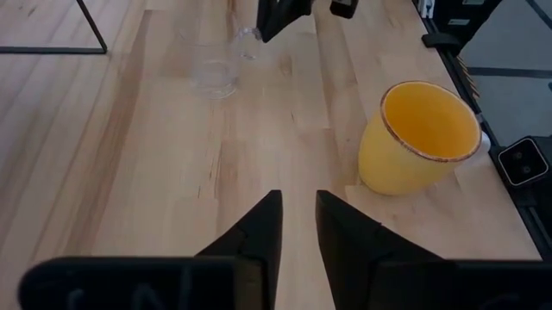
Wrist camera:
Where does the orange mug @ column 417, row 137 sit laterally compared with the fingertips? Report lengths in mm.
Right by 137 millimetres
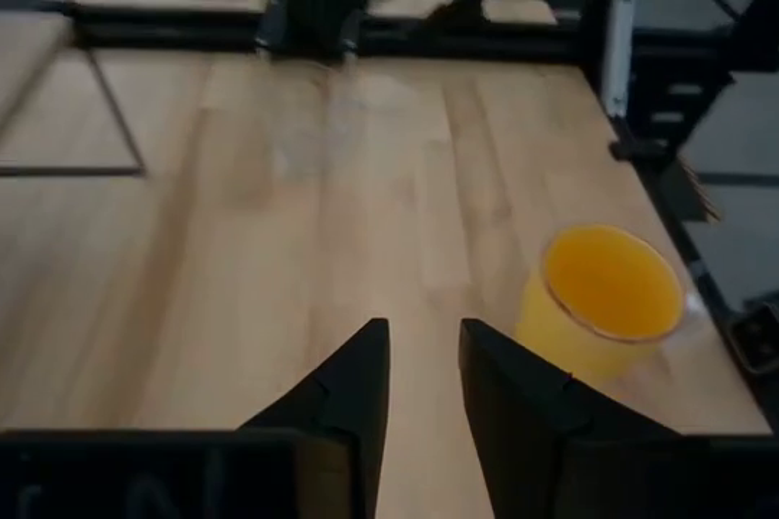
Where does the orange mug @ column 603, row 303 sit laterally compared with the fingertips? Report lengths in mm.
Right by 143 millimetres
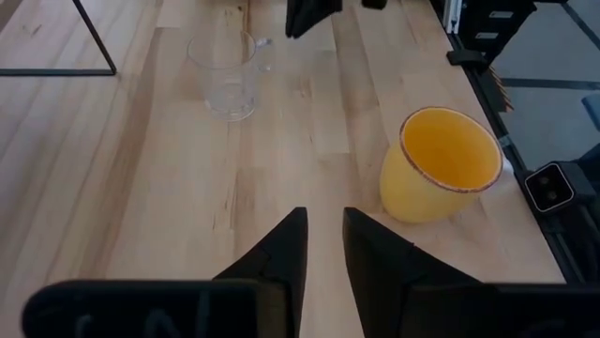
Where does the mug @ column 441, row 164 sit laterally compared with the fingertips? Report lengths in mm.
Right by 132 millimetres
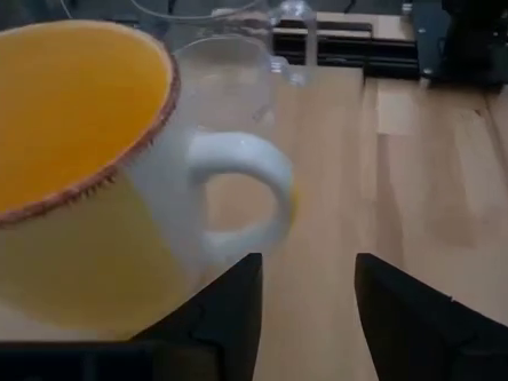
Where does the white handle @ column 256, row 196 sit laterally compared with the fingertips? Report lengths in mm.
Left by 39 millimetres
